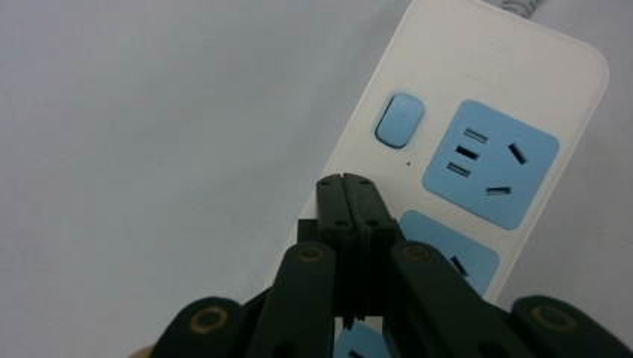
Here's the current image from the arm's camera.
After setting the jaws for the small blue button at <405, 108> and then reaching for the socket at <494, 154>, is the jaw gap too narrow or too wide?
Too narrow
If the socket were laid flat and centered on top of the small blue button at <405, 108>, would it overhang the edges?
Yes
